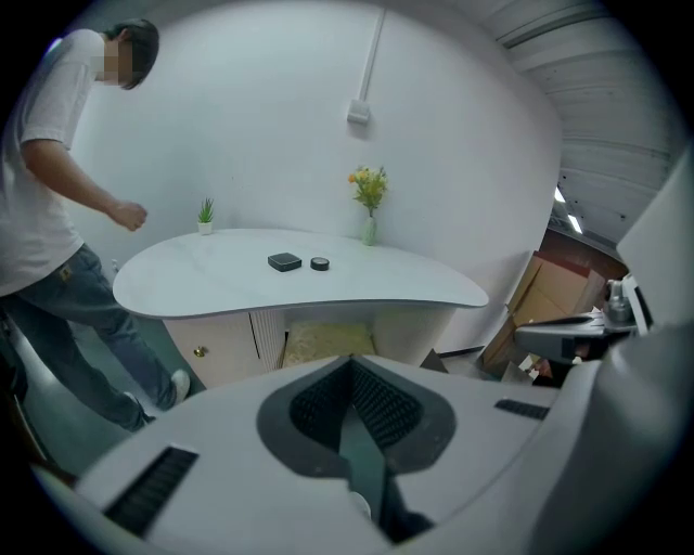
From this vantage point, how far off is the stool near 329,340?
666 mm
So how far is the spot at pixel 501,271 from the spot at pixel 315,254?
1692 mm
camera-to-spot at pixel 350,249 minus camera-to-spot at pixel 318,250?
90 mm
